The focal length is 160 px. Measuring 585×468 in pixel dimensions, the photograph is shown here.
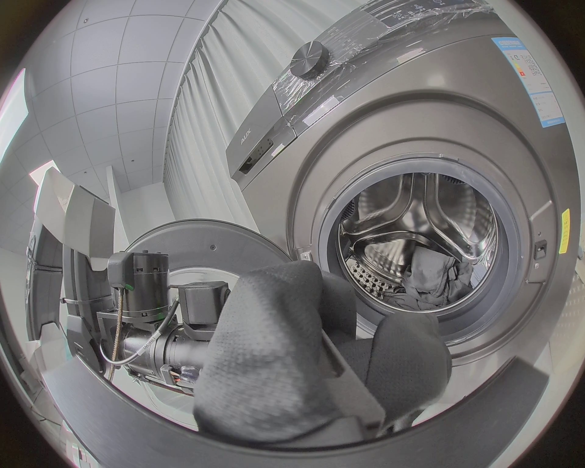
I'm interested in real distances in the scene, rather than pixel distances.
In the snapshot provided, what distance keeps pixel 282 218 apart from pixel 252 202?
0.097 m

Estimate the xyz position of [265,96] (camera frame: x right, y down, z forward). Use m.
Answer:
(-0.050, -0.246, 0.226)

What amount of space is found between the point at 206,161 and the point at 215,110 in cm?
52.7

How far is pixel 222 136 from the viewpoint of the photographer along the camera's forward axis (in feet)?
3.660

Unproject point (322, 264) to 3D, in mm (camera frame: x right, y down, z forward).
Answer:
(56, 58, 295)

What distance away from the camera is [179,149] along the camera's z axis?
77.06 inches

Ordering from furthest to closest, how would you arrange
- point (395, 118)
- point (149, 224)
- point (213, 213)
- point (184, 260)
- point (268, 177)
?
point (149, 224) → point (213, 213) → point (268, 177) → point (184, 260) → point (395, 118)

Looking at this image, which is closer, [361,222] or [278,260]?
[278,260]

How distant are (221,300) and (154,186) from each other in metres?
4.870

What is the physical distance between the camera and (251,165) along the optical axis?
314 mm

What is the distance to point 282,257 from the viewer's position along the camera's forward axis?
29.6cm

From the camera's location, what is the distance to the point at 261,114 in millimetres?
241

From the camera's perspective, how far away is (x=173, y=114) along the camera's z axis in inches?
70.09

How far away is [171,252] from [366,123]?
1.141 ft

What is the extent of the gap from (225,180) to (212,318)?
4.587ft

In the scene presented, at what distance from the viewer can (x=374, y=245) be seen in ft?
1.698

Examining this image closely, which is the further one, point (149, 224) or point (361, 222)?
point (149, 224)

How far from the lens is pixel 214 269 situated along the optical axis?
252 millimetres

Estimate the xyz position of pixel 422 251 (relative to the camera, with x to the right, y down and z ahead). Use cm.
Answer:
(33.5, 4.7, 33.8)

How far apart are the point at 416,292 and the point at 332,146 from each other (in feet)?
1.187

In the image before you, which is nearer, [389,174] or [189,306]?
[189,306]

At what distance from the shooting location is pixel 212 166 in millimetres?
1372

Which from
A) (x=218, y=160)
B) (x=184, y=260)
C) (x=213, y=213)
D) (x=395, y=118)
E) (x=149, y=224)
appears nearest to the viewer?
(x=395, y=118)
